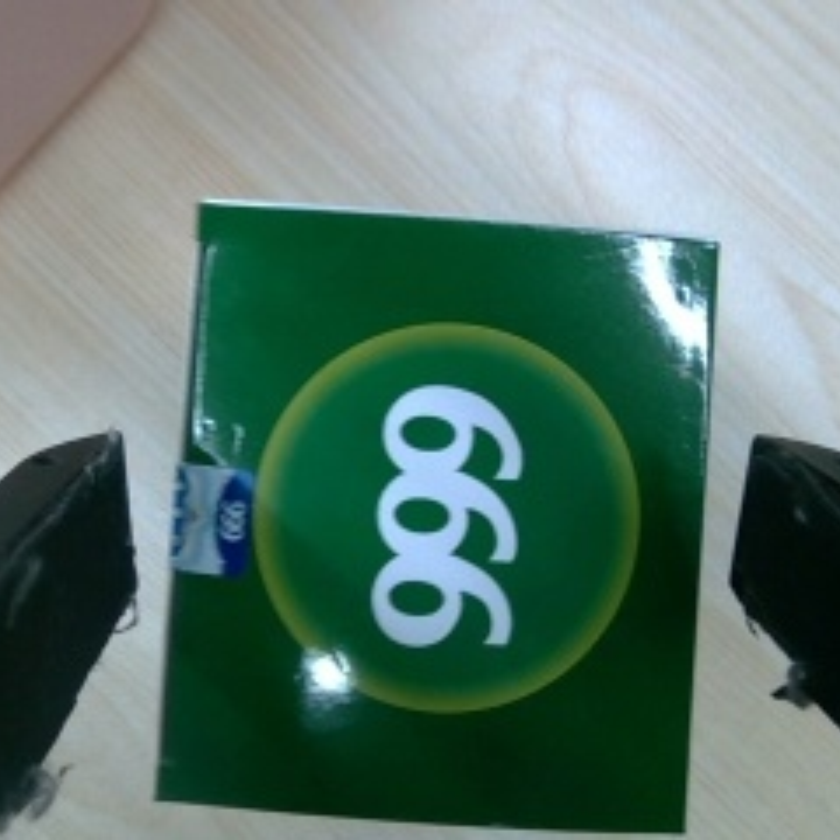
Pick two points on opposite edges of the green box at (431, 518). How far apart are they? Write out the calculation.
Actual size ~ 7.0 cm
Endpoints: (176, 502), (699, 536)
Size in pixels = sqrt((699 - 176)**2 + (536 - 502)**2) = 524 px
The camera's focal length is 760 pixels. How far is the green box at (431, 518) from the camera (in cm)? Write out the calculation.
Distance = focal length * actual size / size in pixels = 760 * 7.0 / 524 = 10.2 cm
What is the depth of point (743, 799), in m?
0.186
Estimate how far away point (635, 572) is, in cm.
10.7
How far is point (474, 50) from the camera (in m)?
0.187
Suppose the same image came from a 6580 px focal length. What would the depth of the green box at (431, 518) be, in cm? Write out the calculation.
Distance = focal length * actual size / size in pixels = 6580 * 7.0 / 524 = 87.9 cm
